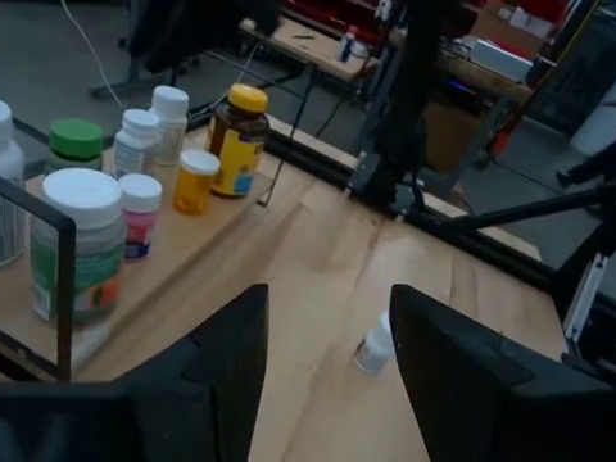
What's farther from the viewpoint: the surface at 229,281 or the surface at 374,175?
the surface at 374,175
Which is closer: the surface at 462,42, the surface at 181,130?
the surface at 181,130
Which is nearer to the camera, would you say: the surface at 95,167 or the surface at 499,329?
the surface at 95,167
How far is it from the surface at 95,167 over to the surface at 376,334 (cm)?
about 32.8 cm
